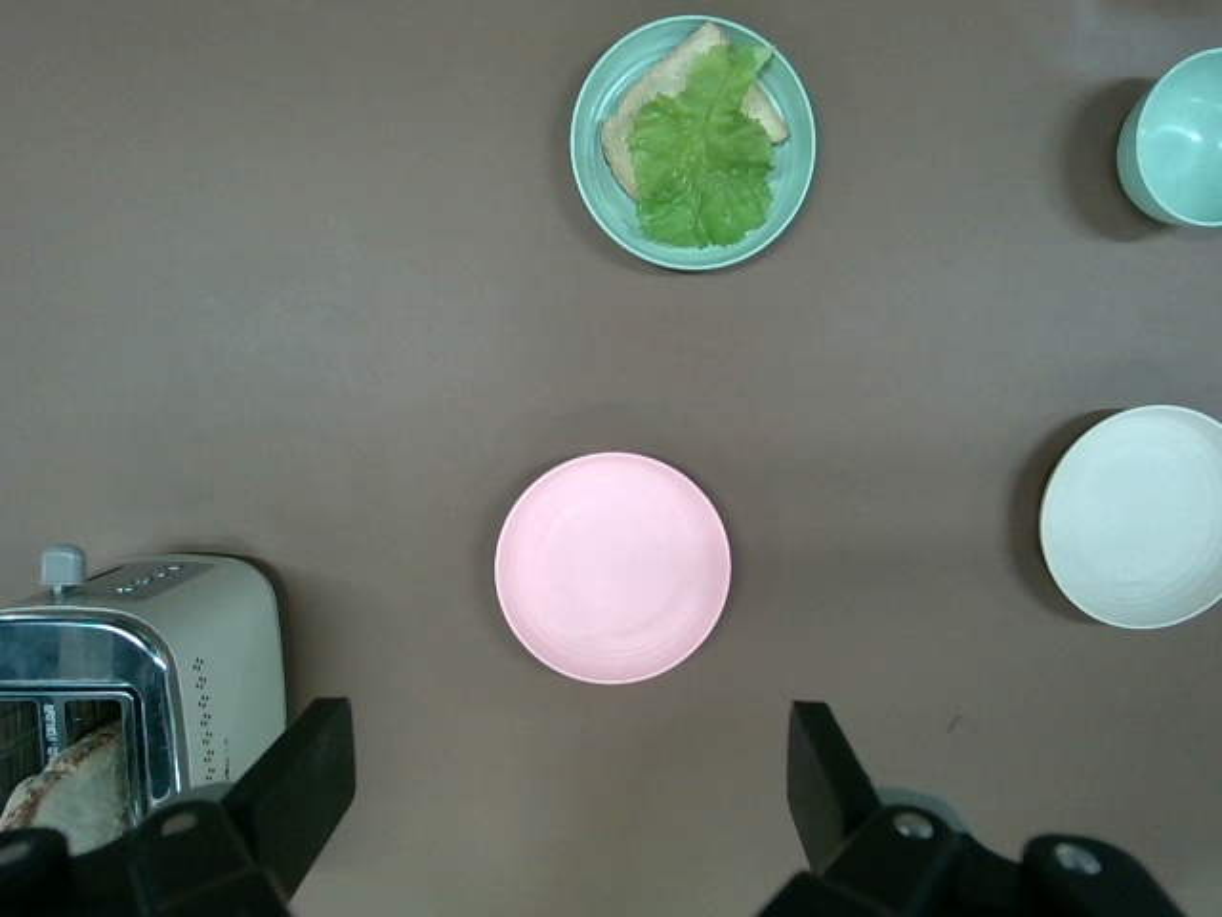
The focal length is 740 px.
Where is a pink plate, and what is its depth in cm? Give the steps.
Location: (613, 549)
Edge pixels: (495, 568), (730, 568)
Apparent span = 730 - 495 = 235 px
Physical span ≈ 20.0 cm
Distance from the camera = focal length * physical span / apparent span = 740 * 20.0 / 235 = 63.0 cm
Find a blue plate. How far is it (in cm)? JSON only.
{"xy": [631, 58], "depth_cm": 59.4}
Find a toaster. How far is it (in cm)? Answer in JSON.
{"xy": [155, 650], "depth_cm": 46.0}
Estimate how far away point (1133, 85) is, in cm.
62.4
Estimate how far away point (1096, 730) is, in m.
0.681
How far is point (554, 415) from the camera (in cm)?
63.3
